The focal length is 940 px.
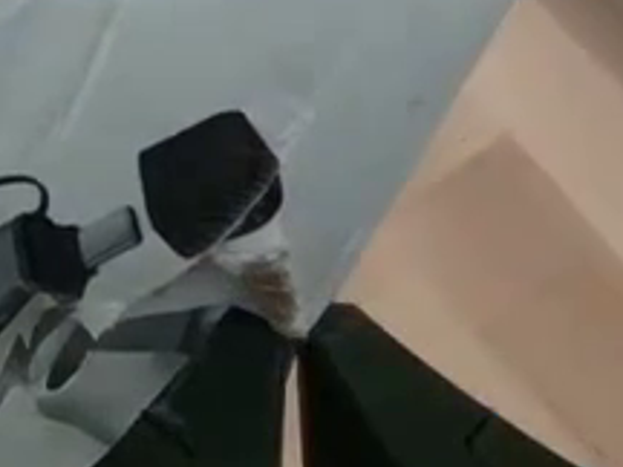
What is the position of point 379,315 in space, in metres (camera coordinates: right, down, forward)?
(0.018, 0.022, 0.265)

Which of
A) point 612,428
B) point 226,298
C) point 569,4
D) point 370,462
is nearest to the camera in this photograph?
point 370,462

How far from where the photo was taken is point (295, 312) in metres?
0.097

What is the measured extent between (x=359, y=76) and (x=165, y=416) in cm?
3.6

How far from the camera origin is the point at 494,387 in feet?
0.831

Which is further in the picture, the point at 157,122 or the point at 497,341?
the point at 497,341

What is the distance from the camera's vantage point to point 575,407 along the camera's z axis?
0.812 feet

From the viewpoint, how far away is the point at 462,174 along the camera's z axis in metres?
0.267

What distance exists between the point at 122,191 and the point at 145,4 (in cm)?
1.9

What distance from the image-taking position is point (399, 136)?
0.091m

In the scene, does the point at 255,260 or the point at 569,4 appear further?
the point at 569,4

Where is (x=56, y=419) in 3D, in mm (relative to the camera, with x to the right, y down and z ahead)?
(-28, 21, 102)

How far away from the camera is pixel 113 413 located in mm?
103

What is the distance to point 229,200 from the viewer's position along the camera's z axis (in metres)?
0.092

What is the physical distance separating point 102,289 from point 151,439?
2.8cm

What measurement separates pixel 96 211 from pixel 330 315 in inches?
1.06

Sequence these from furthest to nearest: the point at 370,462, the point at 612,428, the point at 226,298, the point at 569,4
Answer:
the point at 569,4, the point at 612,428, the point at 226,298, the point at 370,462

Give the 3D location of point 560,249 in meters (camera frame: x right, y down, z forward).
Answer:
(0.065, 0.004, 0.256)

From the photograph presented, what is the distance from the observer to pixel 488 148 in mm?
267

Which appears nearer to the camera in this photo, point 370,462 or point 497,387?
point 370,462

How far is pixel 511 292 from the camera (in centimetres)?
25.7
